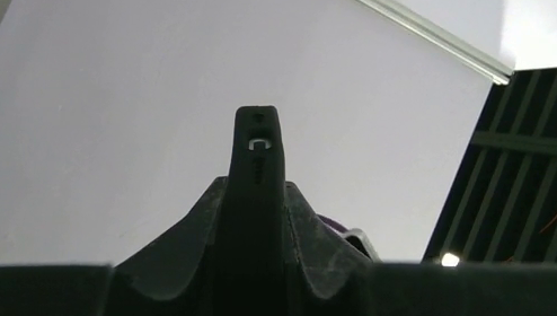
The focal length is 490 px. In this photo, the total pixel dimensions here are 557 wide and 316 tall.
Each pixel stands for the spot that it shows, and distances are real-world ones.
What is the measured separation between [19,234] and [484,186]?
8.061 feet

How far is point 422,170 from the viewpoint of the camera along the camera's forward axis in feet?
3.481

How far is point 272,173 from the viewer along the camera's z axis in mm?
110

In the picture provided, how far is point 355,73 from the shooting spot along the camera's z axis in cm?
97.9

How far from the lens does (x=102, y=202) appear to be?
2.789 feet

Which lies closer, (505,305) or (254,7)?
(505,305)

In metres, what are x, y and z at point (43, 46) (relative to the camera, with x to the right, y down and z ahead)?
(-0.393, -0.185, 0.783)

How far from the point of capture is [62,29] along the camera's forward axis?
790 millimetres

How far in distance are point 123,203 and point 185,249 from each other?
0.819m

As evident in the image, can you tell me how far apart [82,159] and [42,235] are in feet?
0.478

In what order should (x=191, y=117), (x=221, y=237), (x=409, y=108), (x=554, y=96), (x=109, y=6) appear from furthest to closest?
1. (x=554, y=96)
2. (x=409, y=108)
3. (x=191, y=117)
4. (x=109, y=6)
5. (x=221, y=237)

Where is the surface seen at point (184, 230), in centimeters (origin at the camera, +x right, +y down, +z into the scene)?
(-1.9, 1.5, 9.8)

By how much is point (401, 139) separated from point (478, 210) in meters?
1.874

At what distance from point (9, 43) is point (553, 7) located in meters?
0.872

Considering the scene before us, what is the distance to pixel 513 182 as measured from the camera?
8.352ft

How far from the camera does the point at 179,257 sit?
8.4cm

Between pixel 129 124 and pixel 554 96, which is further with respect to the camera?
pixel 554 96

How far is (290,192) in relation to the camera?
0.125m

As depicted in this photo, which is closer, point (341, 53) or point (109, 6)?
point (109, 6)

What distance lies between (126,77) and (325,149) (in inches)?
15.97

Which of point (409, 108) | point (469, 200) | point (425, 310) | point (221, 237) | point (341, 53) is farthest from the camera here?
point (469, 200)

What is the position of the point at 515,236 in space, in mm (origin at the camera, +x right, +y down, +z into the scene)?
(1154, 378, 2437)

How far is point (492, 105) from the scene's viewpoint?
2.866 metres
